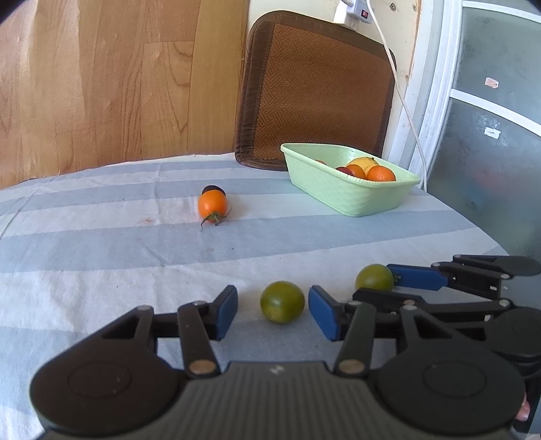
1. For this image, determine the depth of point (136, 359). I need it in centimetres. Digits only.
5.7
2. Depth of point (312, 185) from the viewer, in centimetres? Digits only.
33.0
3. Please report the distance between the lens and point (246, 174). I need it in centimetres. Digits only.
39.2
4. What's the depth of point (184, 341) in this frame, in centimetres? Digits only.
7.2
